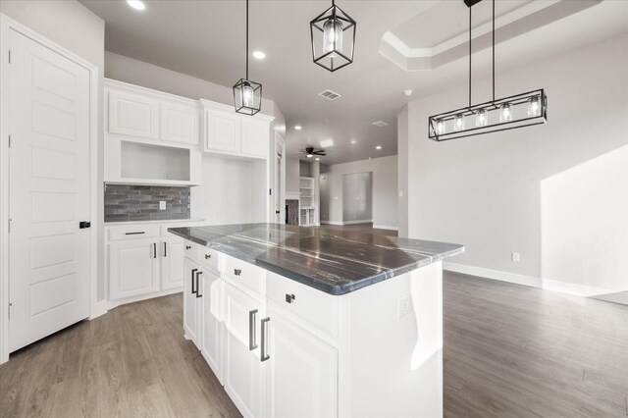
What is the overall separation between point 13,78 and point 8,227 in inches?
44.3

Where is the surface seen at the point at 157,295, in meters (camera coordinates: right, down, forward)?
(-1.91, 1.06, 3.31)

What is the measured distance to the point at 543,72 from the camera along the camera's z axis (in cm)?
358

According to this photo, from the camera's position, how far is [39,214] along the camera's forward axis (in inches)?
88.4

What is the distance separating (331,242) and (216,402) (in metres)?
1.14

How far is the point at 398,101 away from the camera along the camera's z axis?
4.94 metres

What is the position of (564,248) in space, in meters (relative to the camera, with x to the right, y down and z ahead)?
(3.21, 0.51, 3.47)

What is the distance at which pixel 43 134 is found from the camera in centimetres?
227

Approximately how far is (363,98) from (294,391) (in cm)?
472

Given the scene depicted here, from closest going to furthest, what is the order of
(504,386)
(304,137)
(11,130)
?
(504,386) < (11,130) < (304,137)

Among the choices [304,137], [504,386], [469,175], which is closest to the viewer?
[504,386]

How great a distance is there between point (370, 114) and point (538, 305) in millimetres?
4270

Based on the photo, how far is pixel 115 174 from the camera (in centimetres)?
304

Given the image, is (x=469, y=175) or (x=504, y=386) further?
(x=469, y=175)

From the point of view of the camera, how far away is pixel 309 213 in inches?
467

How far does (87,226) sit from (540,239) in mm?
5345

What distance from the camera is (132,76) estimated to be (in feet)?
11.6

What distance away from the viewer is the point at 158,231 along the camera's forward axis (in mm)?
3230

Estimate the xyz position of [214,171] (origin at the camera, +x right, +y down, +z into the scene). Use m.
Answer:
(-1.57, -0.59, 4.27)

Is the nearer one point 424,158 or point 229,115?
point 229,115

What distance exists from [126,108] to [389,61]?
129 inches

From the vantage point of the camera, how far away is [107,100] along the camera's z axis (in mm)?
2998

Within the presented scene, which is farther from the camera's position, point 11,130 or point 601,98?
point 601,98
